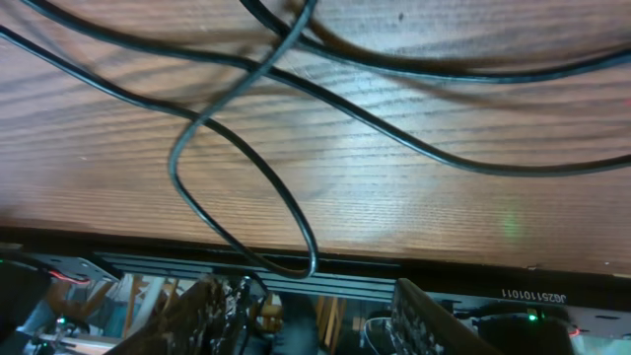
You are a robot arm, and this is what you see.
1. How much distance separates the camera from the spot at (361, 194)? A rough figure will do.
I'd estimate 21 cm.
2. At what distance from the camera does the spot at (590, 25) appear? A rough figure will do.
I'd estimate 11 cm.
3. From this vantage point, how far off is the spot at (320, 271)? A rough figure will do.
29 cm.
